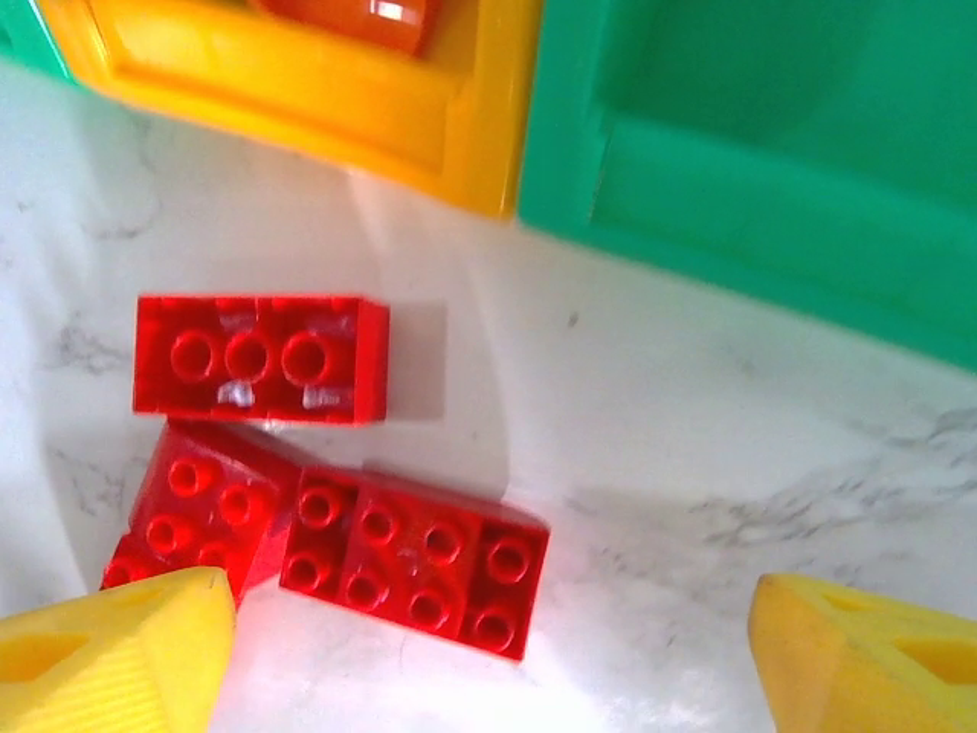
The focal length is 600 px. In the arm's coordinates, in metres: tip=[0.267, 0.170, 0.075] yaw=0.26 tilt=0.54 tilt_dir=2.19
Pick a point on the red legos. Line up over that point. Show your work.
Red legos: pixel (412, 561)
Spot straight below the gripper: (534, 543)
Error right in the image ≈ -0.028 m
Error up in the image ≈ -0.005 m
Image right, in the arm's axes = (cos(yaw), sin(yaw)) = (cos(0.26), sin(0.26)) = (0.966, 0.257)
Image up, in the arm's axes = (-sin(yaw), cos(yaw)) = (-0.257, 0.966)
Move = error right × image right + error up × image up = -0.028 × (0.966, 0.257) + (-0.005) × (-0.257, 0.966) = (-0.026, -0.012) m
New position = tip + move = (0.267, 0.170) + (-0.026, -0.012) = (0.241, 0.158) m
Distance to move = √((-0.026)² + (-0.012)²) = 0.029 m
Lined up already (within 0.02 m)? 0.029 ≥ 0.02, so no
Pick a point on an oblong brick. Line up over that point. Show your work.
Oblong brick: pixel (260, 356)
Spot straight below the gripper: (534, 543)
Error right in the image ≈ -0.070 m
Error up in the image ≈ 0.044 m
Image right, in the arm's axes = (cos(yaw), sin(yaw)) = (cos(0.26), sin(0.26)) = (0.966, 0.257)
Image up, in the arm's axes = (-sin(yaw), cos(yaw)) = (-0.257, 0.966)
Move = error right × image right + error up × image up = -0.070 × (0.966, 0.257) + 0.044 × (-0.257, 0.966) = (-0.079, 0.025) m
New position = tip + move = (0.267, 0.170) + (-0.079, 0.025) = (0.188, 0.195) m
Distance to move = √((-0.079)² + 0.025²) = 0.083 m
Lined up already (within 0.02 m)? 0.083 ≥ 0.02, so no
